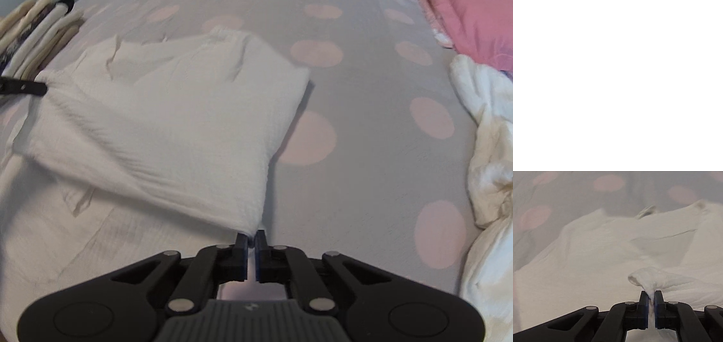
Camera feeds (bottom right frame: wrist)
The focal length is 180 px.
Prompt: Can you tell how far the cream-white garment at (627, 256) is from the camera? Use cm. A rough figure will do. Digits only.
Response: 27

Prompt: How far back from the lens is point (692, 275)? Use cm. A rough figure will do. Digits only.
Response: 25

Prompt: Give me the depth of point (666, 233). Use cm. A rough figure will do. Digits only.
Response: 29

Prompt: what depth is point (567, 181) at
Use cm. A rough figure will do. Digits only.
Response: 36

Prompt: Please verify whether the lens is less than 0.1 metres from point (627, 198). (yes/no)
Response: no

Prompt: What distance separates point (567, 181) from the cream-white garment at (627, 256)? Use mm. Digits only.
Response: 231

